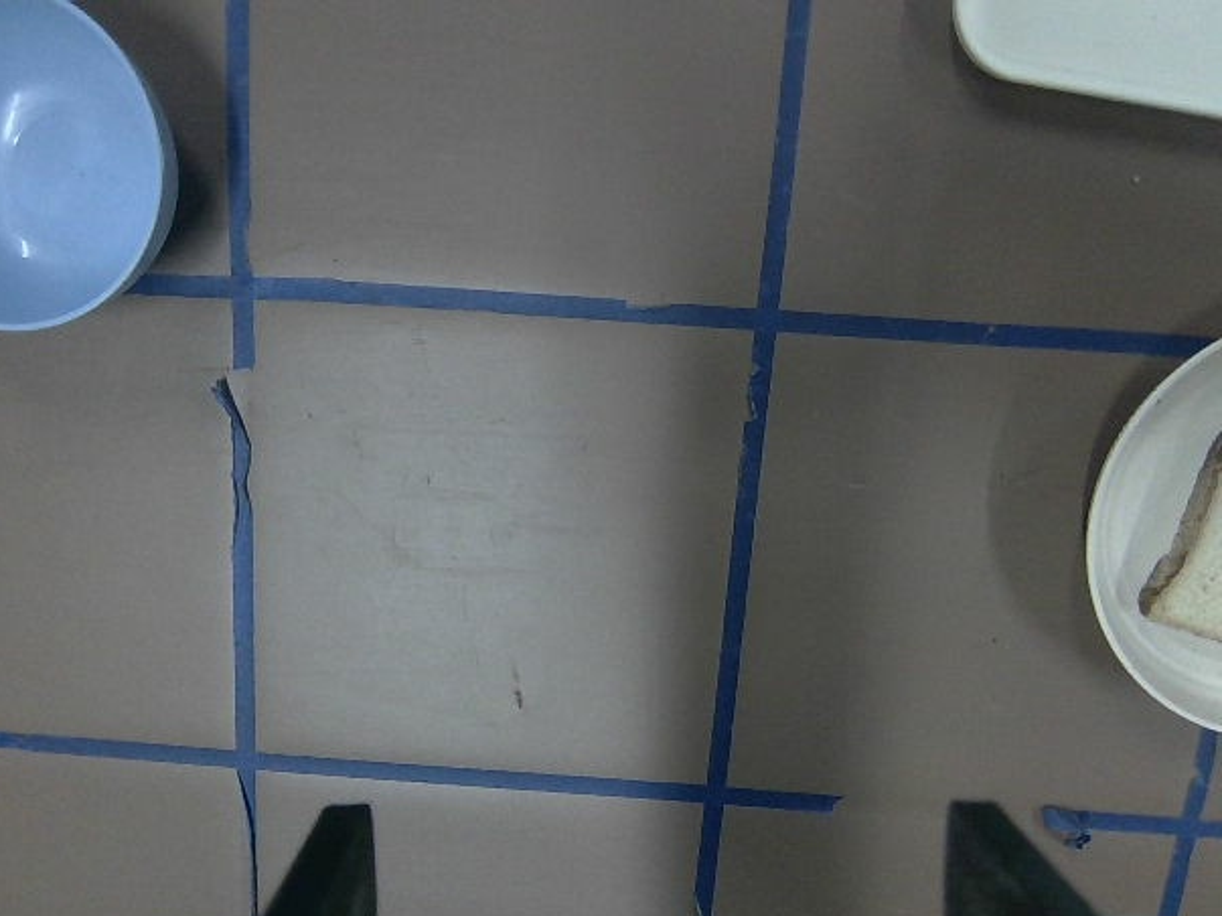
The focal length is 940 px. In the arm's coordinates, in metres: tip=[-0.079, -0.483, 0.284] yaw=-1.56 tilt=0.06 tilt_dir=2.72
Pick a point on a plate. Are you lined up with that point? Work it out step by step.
Plate: pixel (1162, 446)
Spot straight below the gripper: (623, 509)
Offset right in the image ~ 0.246 m
Offset up in the image ~ 0.025 m
Image right, in the arm's axes = (cos(yaw), sin(yaw)) = (cos(-1.56), sin(-1.56)) = (0.011, -1.000)
Image up, in the arm's axes = (-sin(yaw), cos(yaw)) = (1.000, 0.011)
Move = offset right * image right + offset up * image up = 0.246 * (0.011, -1.000) + 0.025 * (1.000, 0.011) = (0.028, -0.246) m
Goal = tip + move = (-0.079, -0.483) + (0.028, -0.246) = (-0.051, -0.729) m
Length of the move = sqrt(0.028**2 + (-0.246)**2) = 0.248 m
Lined up (within 0.02 m)? 0.248 >= 0.02, so no
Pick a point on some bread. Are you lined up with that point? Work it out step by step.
Bread: pixel (1184, 588)
Spot straight below the gripper: (623, 509)
Offset right in the image ~ 0.253 m
Offset up in the image ~ -0.039 m
Image right, in the arm's axes = (cos(yaw), sin(yaw)) = (cos(-1.56), sin(-1.56)) = (0.011, -1.000)
Image up, in the arm's axes = (-sin(yaw), cos(yaw)) = (1.000, 0.011)
Move = offset right * image right + offset up * image up = 0.253 * (0.011, -1.000) + (-0.039) * (1.000, 0.011) = (-0.036, -0.253) m
Goal = tip + move = (-0.079, -0.483) + (-0.036, -0.253) = (-0.115, -0.736) m
Length of the move = sqrt((-0.036)**2 + (-0.253)**2) = 0.256 m
Lined up (within 0.02 m)? 0.256 >= 0.02, so no
